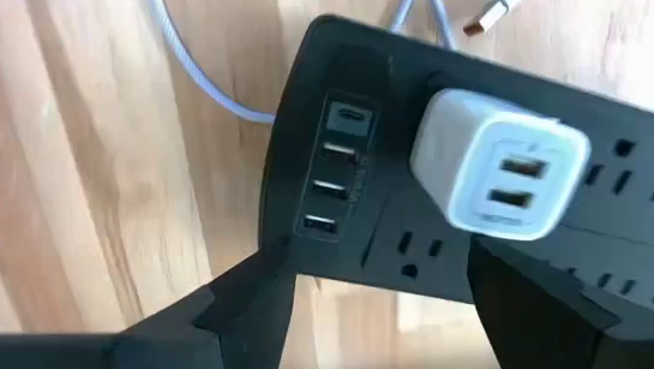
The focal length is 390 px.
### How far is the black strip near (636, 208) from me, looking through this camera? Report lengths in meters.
0.134 m

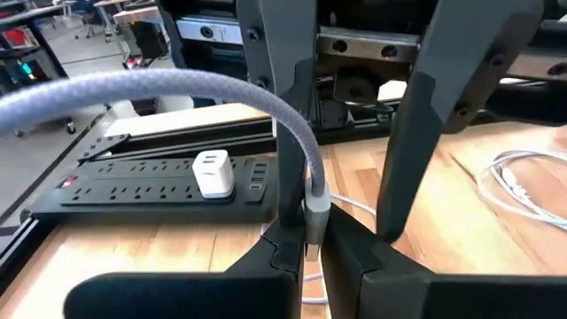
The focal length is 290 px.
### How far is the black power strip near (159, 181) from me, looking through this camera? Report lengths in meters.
0.336 m

